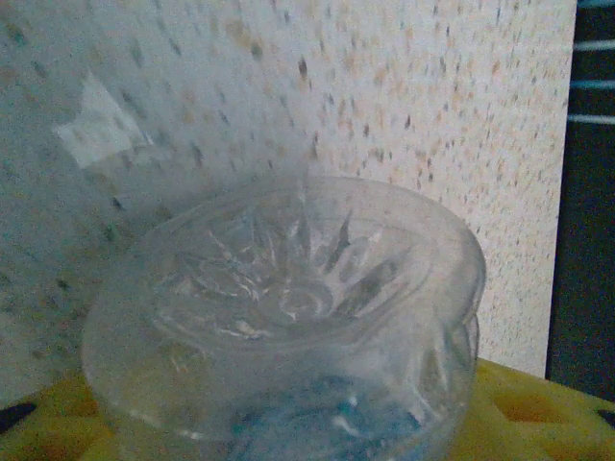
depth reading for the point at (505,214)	18.5 cm
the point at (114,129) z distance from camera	6.9 cm
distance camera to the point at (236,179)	8.8 cm
